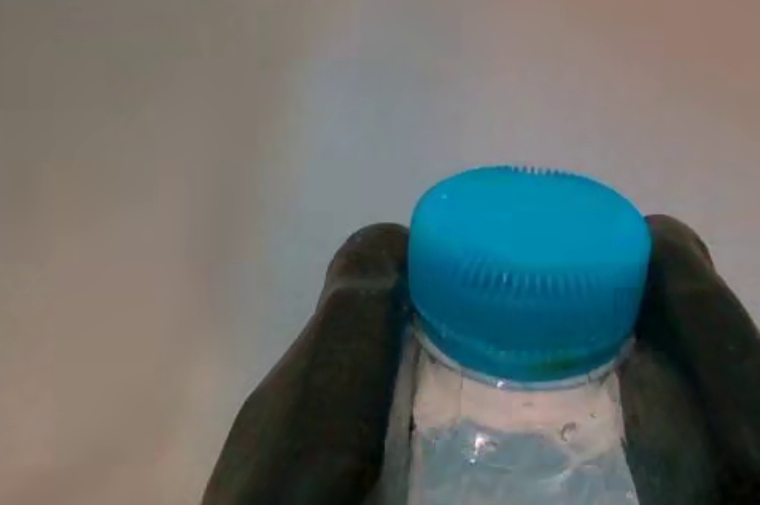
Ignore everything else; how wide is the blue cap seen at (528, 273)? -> approx. 0.028 metres
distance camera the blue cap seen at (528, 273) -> approx. 0.070 metres
